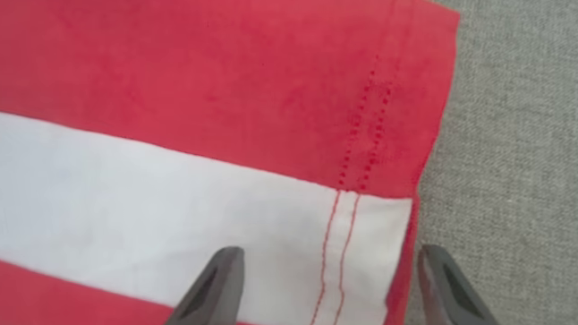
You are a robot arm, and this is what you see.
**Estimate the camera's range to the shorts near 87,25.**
12.8 cm

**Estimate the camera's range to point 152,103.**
12.0 cm

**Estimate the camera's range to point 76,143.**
12.1 cm

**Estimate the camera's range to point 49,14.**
13.0 cm

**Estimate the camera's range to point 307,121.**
11.1 cm

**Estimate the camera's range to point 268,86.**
11.4 cm

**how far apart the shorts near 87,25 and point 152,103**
2.9 cm

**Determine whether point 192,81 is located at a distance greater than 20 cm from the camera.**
no

